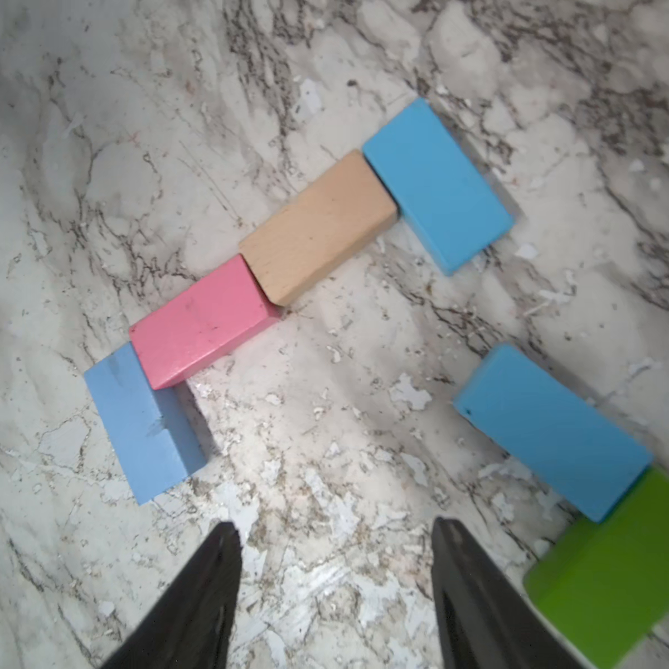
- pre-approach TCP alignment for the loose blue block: 7.5 centimeters right, 0.1 centimeters up.
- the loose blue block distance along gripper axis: 4.0 centimeters.
